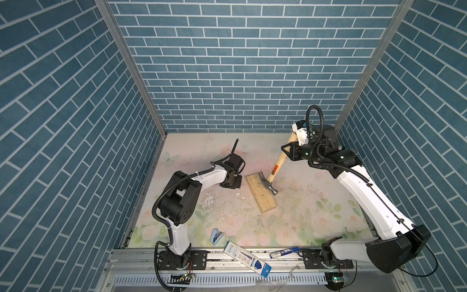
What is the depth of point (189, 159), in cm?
112.9
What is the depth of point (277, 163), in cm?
77.9
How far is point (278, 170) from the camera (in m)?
0.795
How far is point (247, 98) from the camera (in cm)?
106.1
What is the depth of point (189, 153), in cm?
112.3
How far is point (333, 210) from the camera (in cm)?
89.9
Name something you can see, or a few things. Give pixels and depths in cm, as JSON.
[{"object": "wooden plank with nails", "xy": [264, 197], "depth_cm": 89.8}]
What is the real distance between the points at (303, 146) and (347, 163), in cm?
16.2
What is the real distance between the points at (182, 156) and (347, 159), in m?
0.900
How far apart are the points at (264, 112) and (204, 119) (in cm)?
39.6
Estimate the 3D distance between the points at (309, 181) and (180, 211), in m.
0.752
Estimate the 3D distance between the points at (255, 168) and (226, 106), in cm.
41.8
